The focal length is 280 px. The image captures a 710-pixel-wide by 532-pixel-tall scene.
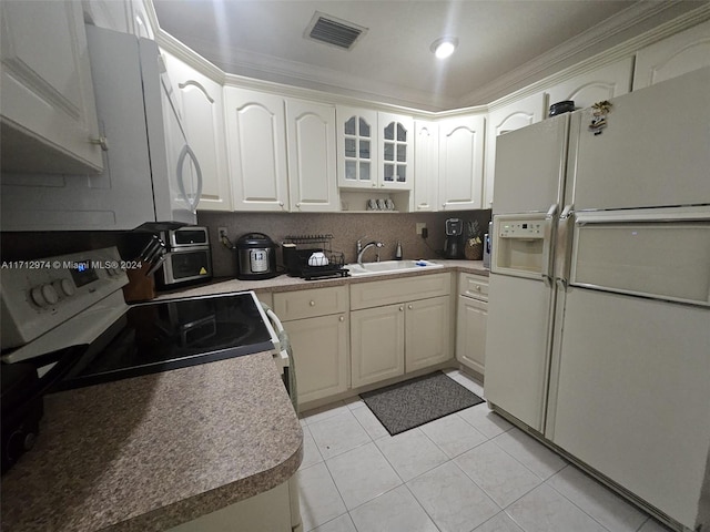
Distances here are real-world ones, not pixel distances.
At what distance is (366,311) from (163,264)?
1.23 meters

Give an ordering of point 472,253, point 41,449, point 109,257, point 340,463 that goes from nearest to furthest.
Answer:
point 41,449
point 109,257
point 340,463
point 472,253

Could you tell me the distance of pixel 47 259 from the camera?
2.43 ft

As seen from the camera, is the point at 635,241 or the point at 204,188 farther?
the point at 204,188

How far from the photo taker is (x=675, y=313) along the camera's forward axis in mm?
1035

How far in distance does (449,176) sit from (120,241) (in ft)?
7.56

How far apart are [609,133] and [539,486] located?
1608 millimetres

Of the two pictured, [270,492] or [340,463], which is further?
[340,463]

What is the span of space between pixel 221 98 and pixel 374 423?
7.28 feet

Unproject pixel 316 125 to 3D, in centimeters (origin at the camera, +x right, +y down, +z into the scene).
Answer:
(-27, -98, 197)

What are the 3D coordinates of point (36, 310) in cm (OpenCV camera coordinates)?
(-73, 10, 65)

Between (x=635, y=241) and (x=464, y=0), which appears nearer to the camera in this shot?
(x=635, y=241)

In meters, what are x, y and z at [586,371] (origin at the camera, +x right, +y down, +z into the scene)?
(1.07, 0.49, 1.30)

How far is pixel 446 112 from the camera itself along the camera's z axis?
7.68ft

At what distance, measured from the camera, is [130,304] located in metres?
1.28

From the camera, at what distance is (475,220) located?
8.92 ft

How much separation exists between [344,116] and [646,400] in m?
2.25

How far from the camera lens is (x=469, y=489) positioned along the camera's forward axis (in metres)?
1.32

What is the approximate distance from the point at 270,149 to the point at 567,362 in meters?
2.08

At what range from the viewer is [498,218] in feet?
5.36

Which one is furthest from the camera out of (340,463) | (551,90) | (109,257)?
(551,90)

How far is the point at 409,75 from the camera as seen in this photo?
2316 millimetres

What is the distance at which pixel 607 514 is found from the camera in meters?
1.19
